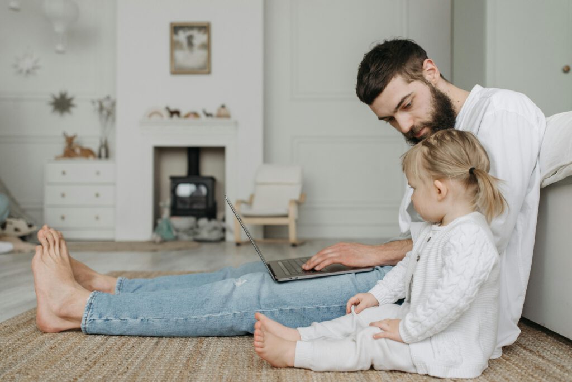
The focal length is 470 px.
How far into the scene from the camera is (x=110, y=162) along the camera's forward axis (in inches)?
180

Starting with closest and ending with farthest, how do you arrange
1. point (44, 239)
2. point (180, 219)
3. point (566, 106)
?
point (44, 239) < point (566, 106) < point (180, 219)

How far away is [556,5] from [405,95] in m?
3.04

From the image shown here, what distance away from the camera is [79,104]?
4.93 metres

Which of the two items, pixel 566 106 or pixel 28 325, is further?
pixel 566 106

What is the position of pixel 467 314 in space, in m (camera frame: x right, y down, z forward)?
(0.38, 0.26, 0.98)

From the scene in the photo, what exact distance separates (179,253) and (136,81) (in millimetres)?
2046

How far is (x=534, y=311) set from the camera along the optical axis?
53.2 inches

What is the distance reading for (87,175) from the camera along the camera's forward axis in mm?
4523

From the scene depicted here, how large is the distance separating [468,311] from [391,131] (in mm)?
4080

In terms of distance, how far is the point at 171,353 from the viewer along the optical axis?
1140mm

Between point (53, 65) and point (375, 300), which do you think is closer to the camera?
point (375, 300)

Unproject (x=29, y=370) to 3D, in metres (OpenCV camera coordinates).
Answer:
(-0.57, 0.40, 1.03)

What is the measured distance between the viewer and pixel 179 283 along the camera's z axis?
1437 mm

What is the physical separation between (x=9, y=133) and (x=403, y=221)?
4.83m

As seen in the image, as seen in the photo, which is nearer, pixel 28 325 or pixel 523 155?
pixel 523 155

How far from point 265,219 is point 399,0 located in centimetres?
279

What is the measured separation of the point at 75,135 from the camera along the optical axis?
15.4ft

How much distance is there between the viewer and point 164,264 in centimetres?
288

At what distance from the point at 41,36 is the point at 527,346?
5.34 m

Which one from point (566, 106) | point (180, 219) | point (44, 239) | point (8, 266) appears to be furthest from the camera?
point (180, 219)

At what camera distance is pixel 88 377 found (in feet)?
3.24

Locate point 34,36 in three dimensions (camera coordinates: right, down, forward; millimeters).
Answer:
(-2671, -1645, 4949)
